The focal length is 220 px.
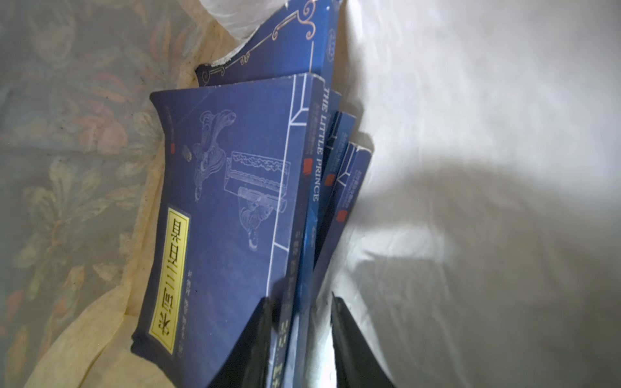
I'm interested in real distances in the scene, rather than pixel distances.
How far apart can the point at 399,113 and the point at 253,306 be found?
0.11 m

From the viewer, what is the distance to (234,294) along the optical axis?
10.8 cm

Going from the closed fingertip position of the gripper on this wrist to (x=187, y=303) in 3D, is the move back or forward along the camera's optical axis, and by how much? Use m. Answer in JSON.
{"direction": "forward", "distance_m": 0.038}

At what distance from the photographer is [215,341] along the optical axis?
4.48 inches

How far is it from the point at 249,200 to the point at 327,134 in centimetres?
5.2

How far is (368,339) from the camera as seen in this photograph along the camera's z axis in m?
0.11

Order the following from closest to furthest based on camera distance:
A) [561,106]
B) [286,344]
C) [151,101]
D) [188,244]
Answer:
[561,106] < [286,344] < [188,244] < [151,101]

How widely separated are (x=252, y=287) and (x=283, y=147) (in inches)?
2.42

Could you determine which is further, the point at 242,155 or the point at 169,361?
the point at 169,361

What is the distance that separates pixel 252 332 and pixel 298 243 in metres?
0.03

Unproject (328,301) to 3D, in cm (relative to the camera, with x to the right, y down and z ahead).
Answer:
(1.4, 6.1, 12.7)

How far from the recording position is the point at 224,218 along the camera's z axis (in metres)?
0.12

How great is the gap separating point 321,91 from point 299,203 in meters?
0.04

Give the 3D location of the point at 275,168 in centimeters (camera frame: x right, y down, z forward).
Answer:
(-1.2, -0.9, 9.6)

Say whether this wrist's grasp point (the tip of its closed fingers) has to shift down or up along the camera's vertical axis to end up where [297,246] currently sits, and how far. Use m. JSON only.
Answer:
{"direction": "up", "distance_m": 0.028}

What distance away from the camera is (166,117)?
0.17m

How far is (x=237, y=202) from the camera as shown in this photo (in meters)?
0.11

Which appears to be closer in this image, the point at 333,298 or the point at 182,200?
the point at 333,298

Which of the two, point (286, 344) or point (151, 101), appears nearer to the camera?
point (286, 344)

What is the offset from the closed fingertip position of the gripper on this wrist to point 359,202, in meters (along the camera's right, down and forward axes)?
(0.031, -0.044, 0.028)

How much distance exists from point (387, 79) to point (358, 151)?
36mm

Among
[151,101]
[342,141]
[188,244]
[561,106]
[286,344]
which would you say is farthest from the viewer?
[151,101]

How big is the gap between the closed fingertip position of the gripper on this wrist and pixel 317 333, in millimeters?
36

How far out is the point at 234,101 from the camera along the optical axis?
116mm

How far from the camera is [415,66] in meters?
0.10

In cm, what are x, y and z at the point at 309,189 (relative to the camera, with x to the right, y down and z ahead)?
(0.3, 0.0, 9.1)

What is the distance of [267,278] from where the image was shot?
9.5 cm
